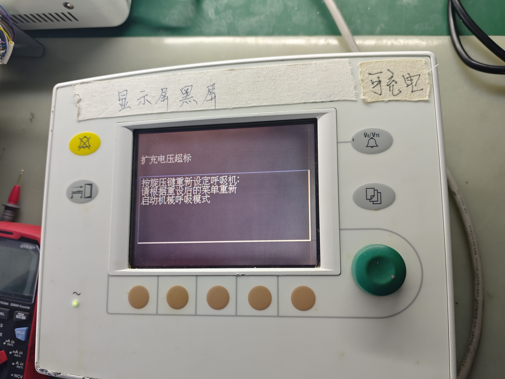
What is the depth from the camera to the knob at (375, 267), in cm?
22.4
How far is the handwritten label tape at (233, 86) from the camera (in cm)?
26.1
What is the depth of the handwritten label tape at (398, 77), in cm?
24.3
